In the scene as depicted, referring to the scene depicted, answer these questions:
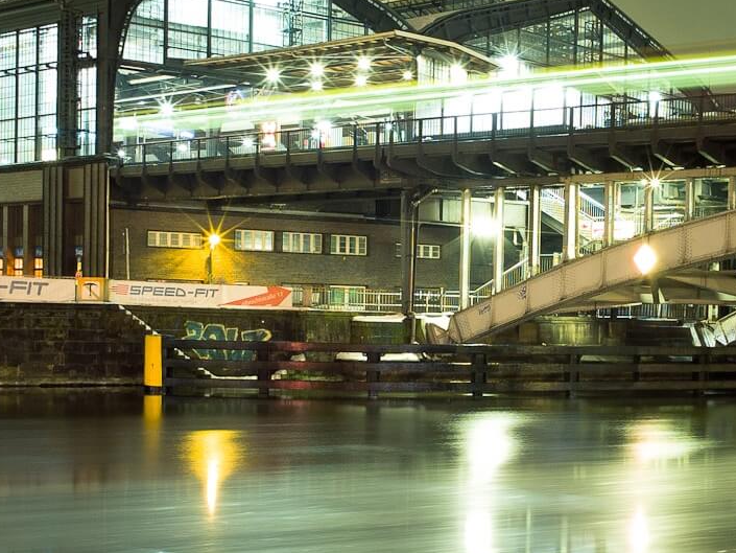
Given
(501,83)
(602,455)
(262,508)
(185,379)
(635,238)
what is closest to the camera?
(262,508)

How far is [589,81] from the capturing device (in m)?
66.4

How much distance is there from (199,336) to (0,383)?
7217mm

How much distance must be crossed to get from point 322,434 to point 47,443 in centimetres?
438

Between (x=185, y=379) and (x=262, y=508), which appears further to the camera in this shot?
(x=185, y=379)

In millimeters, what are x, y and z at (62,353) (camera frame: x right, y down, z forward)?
(-7769, 1949, 39599)

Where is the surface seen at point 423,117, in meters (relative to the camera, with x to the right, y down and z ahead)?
(1.98, -5.65, 53.94)

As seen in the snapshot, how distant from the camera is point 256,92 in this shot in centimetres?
7309

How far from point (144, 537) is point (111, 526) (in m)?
0.74

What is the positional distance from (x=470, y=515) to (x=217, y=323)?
101 ft

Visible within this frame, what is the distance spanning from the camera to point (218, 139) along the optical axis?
62669 millimetres

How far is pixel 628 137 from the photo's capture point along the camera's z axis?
45624 mm

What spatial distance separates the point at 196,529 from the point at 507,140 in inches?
1481

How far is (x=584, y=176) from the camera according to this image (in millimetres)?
49212

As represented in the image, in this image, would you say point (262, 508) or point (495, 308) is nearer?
point (262, 508)

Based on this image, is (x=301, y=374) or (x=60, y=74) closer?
(x=301, y=374)

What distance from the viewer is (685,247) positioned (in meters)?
43.2

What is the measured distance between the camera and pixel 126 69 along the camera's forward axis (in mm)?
68122

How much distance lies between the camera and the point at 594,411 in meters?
29.7

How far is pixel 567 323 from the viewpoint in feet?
177

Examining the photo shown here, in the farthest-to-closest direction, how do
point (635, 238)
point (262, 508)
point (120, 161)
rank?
point (120, 161) → point (635, 238) → point (262, 508)

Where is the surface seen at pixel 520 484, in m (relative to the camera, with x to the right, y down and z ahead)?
(1.65, 2.23, 16.43)

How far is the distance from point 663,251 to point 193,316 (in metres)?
13.5
